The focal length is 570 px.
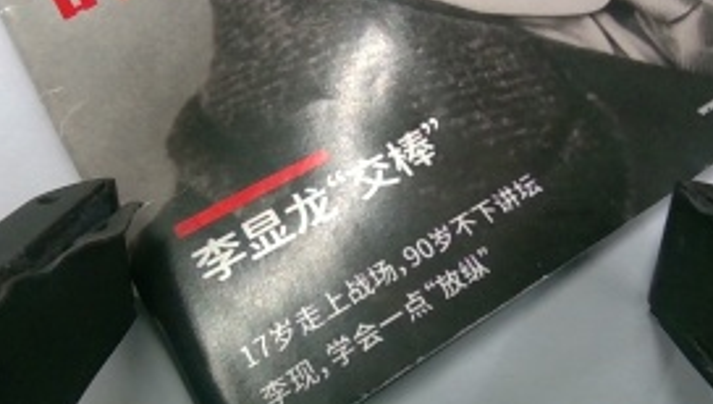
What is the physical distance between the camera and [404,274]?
0.093 meters

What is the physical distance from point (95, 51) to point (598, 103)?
10.1cm

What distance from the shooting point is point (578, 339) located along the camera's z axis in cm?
10.3

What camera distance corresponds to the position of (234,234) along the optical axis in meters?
0.095

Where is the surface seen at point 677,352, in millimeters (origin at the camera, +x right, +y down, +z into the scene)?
(57, 27, 99)

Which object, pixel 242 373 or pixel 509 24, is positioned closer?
pixel 242 373

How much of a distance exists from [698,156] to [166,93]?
3.80 inches

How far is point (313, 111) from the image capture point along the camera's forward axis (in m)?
0.103

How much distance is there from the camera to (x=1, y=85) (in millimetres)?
116

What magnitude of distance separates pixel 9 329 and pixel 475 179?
0.072 metres

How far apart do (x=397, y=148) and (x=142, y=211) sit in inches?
1.77

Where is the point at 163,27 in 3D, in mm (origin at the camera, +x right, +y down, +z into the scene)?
(-39, -35, 115)

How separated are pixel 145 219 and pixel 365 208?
3.7 centimetres

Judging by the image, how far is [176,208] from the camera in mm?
96

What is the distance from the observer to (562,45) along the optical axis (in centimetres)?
11.1

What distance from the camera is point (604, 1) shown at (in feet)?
0.381

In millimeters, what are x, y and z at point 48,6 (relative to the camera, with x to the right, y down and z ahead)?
(-67, -42, 123)

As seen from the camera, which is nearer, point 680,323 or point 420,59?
point 680,323

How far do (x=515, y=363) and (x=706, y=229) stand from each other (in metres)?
0.039

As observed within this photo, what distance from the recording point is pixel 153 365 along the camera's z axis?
89 millimetres

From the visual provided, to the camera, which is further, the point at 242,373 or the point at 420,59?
the point at 420,59
